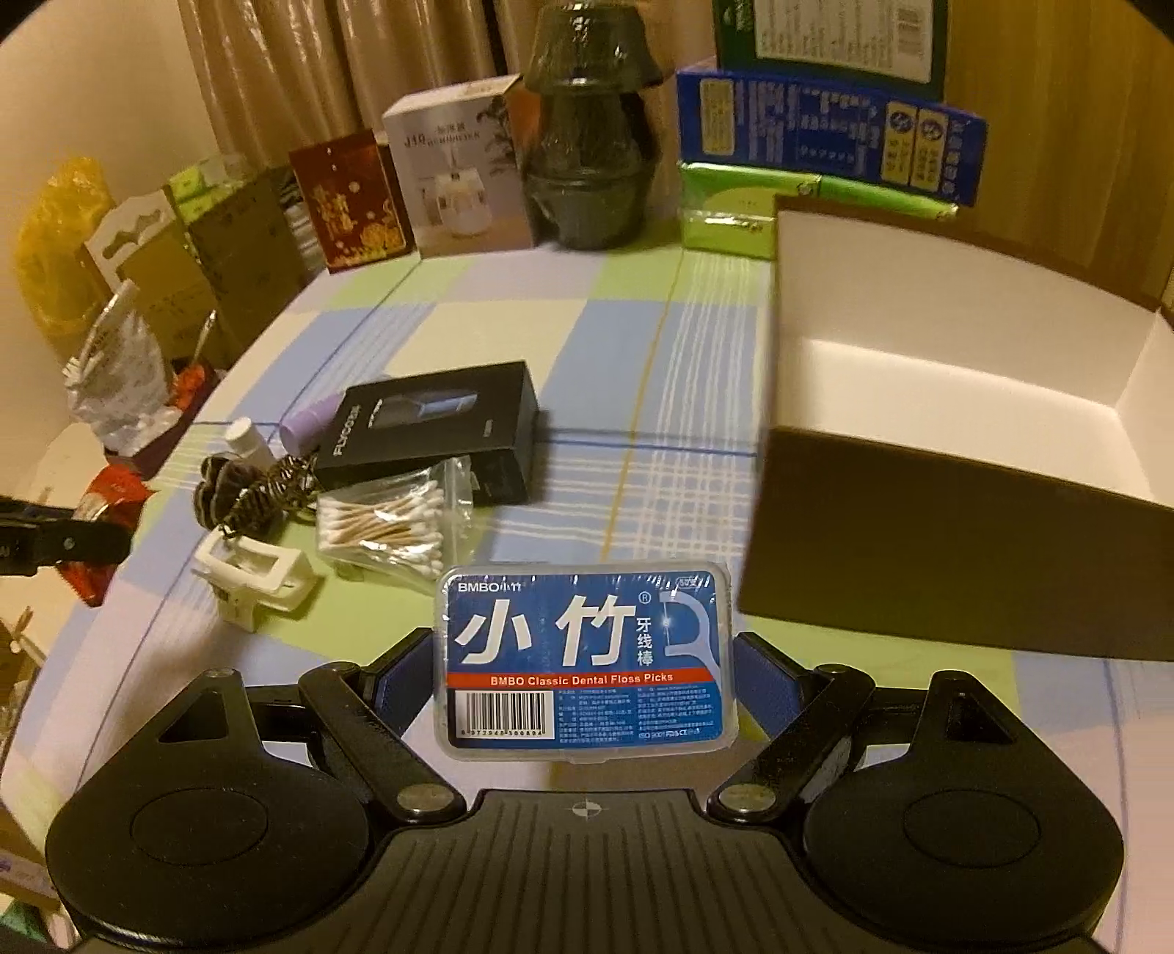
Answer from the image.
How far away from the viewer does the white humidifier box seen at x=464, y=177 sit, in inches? I'd say 18.5 in.
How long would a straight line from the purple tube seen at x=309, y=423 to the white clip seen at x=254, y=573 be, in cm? The distance is about 11.0 cm.
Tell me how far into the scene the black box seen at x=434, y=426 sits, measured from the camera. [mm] Roughly 301 mm.
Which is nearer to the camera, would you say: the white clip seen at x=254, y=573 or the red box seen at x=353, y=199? That would be the white clip.
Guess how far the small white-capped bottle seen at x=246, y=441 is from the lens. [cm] I'd estimate 33.0 cm.
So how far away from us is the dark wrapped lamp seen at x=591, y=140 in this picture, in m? Its depth is about 0.415 m.
